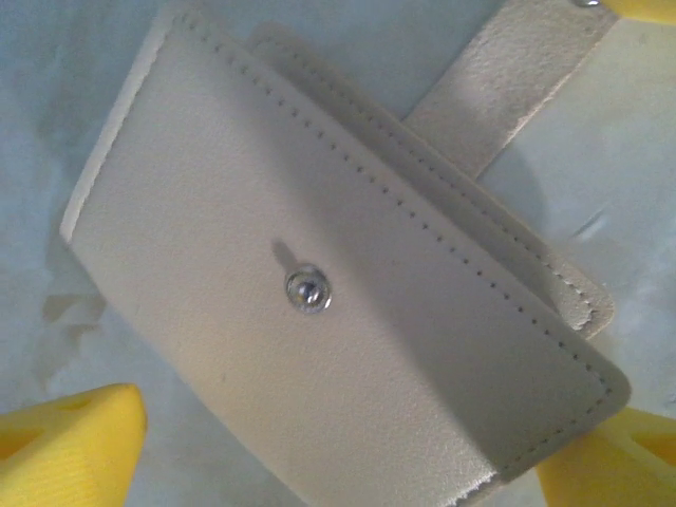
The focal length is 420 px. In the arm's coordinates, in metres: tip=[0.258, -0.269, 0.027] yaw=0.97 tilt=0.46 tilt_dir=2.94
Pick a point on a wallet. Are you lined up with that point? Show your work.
Wallet: pixel (461, 377)
Where the gripper would land: (345, 387)
Gap right in the image ≈ 0.026 m
Gap up in the image ≈ 0.014 m
Image right, in the arm's axes = (cos(yaw), sin(yaw)) = (cos(0.97), sin(0.97)) = (0.565, 0.825)
Image up, in the arm's axes = (-sin(yaw), cos(yaw)) = (-0.825, 0.565)
Move = gap right · image right + gap up · image up = 0.026 · (0.565, 0.825) + 0.014 · (-0.825, 0.565) = (0.003, 0.029) m
Goal = tip + move = (0.258, -0.269) + (0.003, 0.029) = (0.261, -0.240) m
Distance to move = √(0.003² + 0.029²) = 0.029 m
Lined up (within 0.02 m)? 0.029 ≥ 0.02, so no
